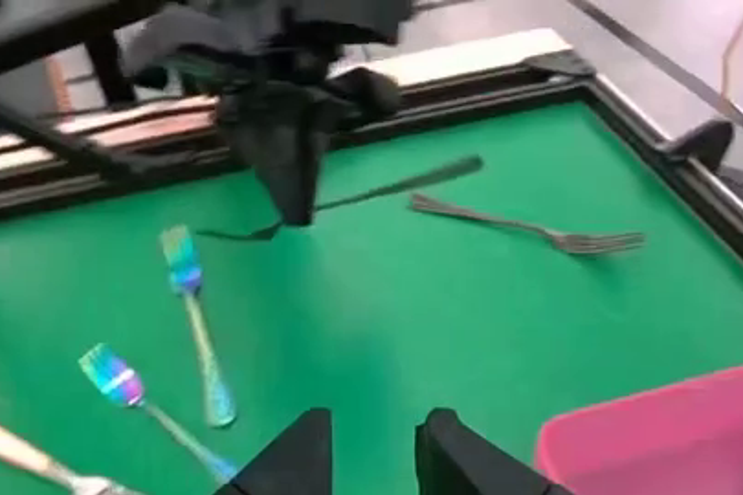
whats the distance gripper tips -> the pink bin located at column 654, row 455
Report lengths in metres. approx 0.335 metres
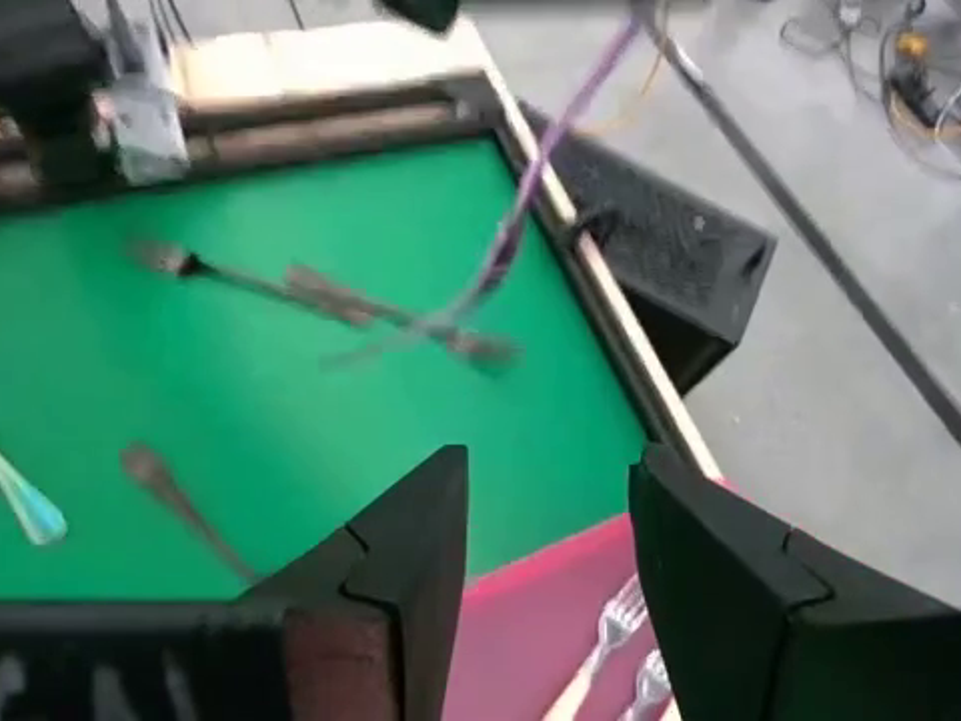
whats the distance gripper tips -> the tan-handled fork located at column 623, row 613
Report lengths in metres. approx 0.381 metres
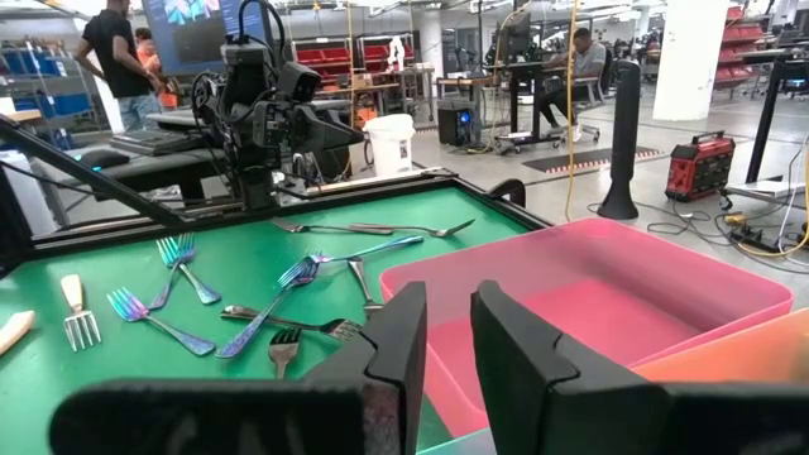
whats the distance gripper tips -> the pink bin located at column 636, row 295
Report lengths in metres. approx 0.345 metres
